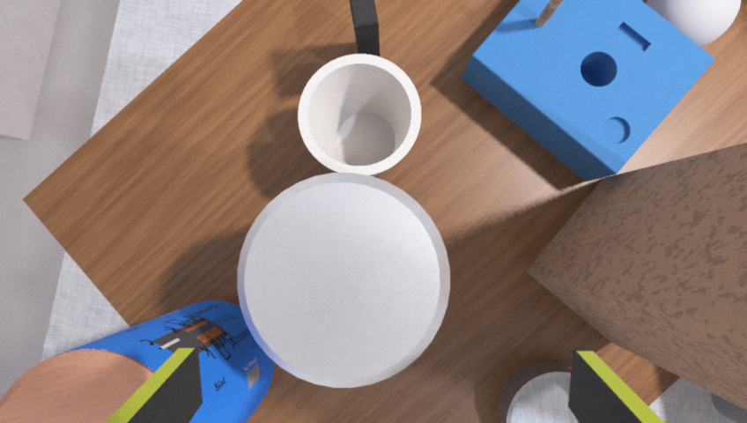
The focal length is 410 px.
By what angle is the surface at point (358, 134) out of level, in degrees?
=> 0 deg
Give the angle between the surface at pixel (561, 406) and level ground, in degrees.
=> 0 deg
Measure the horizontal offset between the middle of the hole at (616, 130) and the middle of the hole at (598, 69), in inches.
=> 1.3in
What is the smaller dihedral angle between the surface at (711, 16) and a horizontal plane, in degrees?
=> 36 deg
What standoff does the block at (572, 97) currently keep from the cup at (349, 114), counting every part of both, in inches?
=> 1.7in
